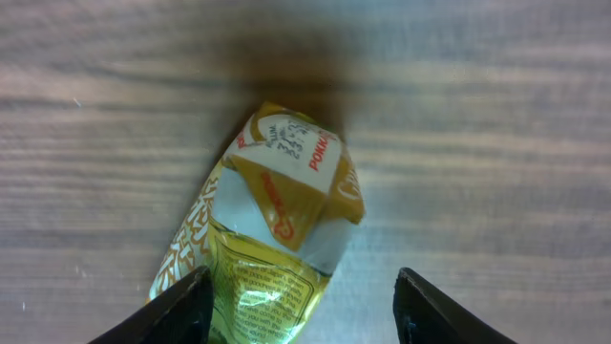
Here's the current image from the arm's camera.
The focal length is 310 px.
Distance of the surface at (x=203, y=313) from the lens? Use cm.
8.6 cm
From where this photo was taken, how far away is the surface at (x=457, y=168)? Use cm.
12.5 cm
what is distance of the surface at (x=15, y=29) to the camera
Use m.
0.110 m
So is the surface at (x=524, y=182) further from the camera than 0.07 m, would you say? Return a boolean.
true
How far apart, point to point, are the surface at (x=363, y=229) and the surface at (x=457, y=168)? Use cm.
4.7 cm
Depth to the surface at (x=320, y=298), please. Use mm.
88 mm
